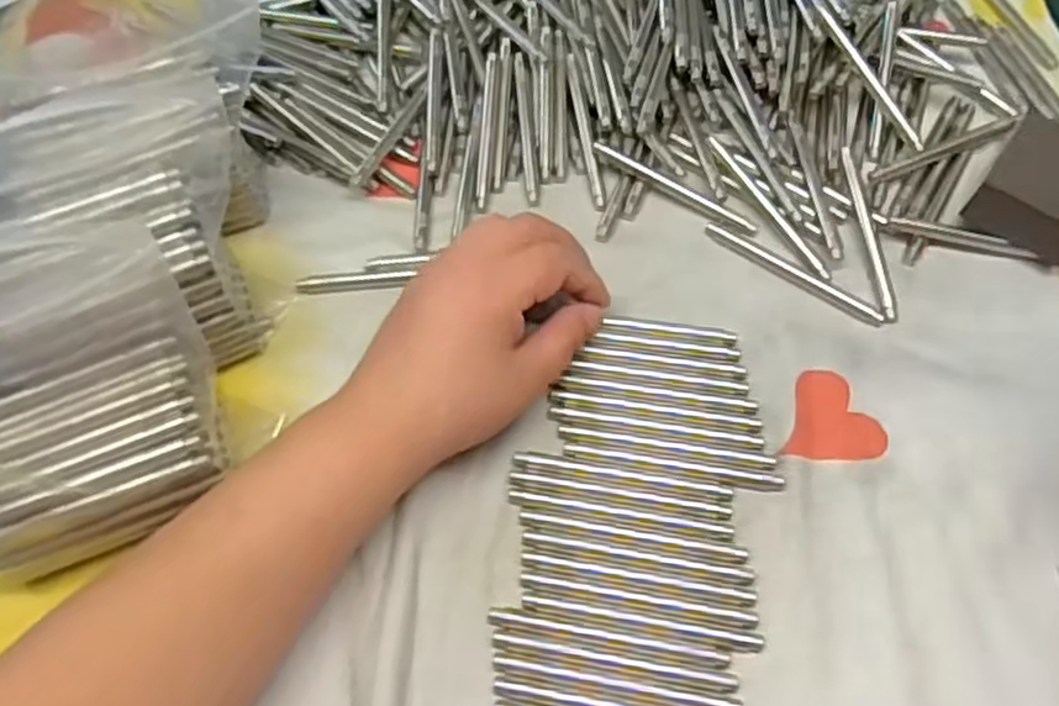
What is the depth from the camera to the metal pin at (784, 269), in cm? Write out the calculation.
Edge pixels: (705, 226), (884, 324)
Real size across the line of sight ≈ 10.0 cm
Size in the image = √((884 - 705)² + (324 - 226)²) = 204 px
Focal length ≈ 860 px
Distance from the camera = focal length × real size / size in the image = 860 × 10.0 / 204 = 42.2 cm
